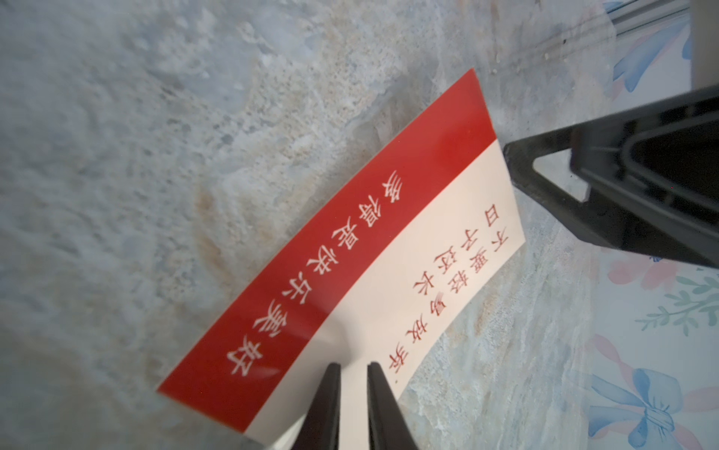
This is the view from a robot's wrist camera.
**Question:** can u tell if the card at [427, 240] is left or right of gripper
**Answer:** Right

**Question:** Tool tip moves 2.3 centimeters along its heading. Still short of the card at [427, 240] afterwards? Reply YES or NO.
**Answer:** YES

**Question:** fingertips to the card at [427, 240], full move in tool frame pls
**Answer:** Right by 3.3 centimeters, up by 3.2 centimeters, forward by 3.8 centimeters

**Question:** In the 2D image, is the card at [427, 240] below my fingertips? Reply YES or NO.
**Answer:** NO

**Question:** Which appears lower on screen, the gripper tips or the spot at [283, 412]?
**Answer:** The spot at [283, 412]

